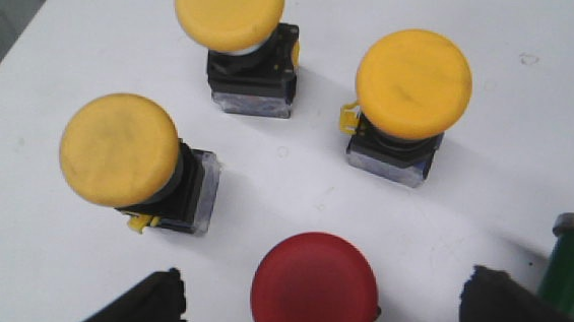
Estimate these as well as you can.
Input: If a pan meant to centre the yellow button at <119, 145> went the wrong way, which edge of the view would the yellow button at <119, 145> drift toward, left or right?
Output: left
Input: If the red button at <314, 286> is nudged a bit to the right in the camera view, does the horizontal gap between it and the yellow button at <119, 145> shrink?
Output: no
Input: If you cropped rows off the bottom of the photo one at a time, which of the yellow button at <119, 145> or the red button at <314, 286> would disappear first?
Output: the red button
